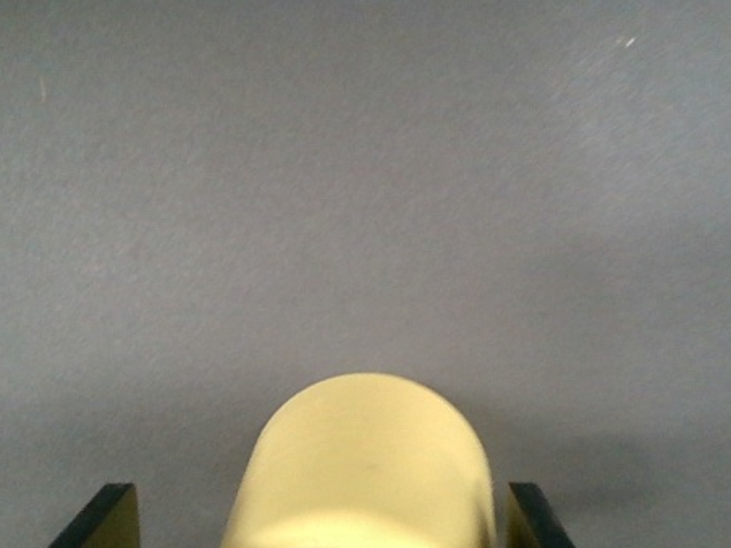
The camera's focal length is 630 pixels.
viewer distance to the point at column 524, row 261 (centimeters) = 18.8
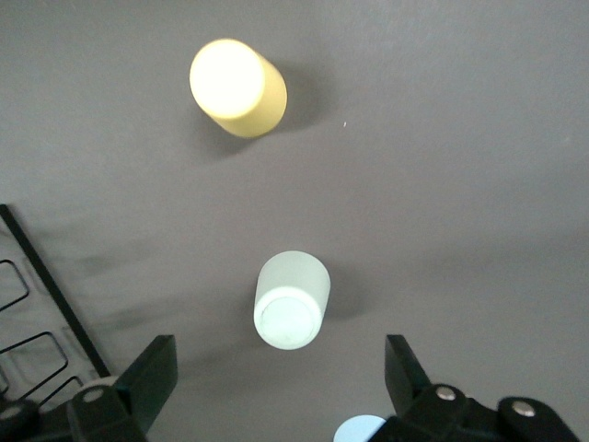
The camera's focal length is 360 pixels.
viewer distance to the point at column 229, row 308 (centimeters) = 38.4
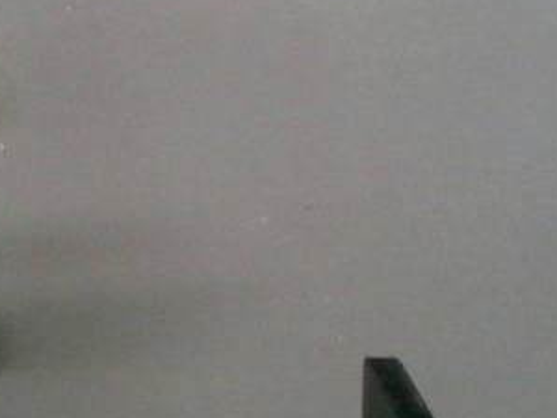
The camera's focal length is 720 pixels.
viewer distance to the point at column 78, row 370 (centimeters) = 60.1
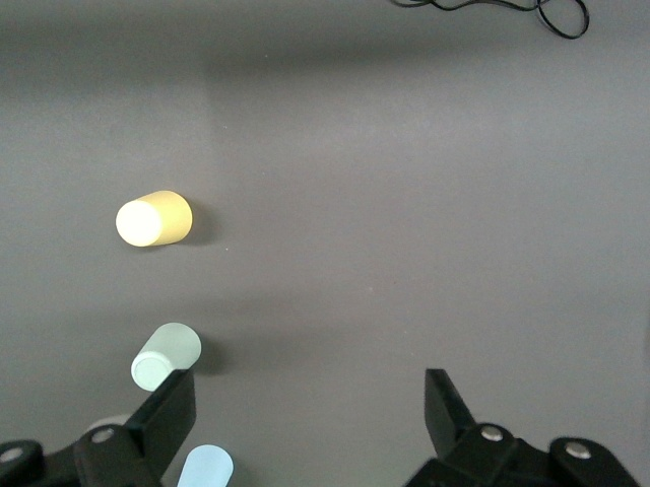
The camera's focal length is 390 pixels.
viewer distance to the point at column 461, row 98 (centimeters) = 53.8
